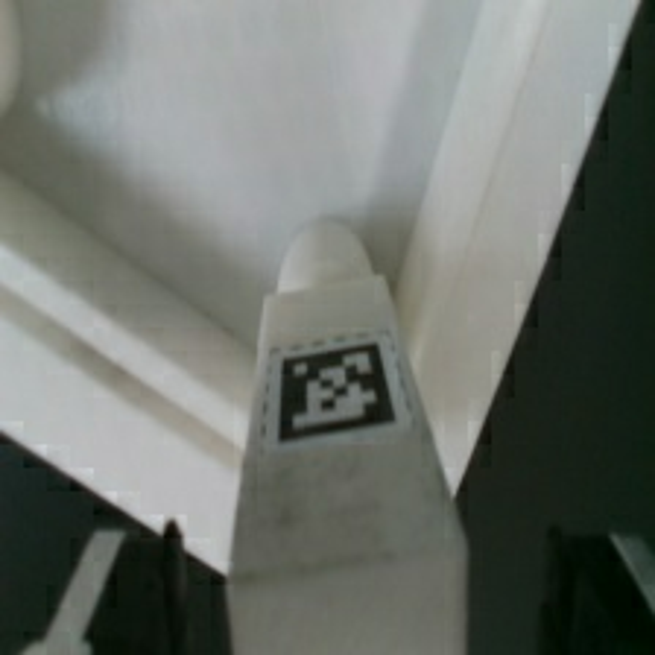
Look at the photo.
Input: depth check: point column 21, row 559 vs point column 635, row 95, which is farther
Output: Point column 21, row 559.
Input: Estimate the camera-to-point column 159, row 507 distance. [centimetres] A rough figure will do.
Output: 14cm.
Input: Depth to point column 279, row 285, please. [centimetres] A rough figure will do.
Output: 15cm.
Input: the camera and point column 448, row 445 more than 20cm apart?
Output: No.
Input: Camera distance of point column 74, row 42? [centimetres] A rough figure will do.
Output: 13cm.
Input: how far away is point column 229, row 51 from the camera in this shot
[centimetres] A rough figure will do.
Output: 13cm.
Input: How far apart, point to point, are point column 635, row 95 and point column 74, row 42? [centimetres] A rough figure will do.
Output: 17cm.
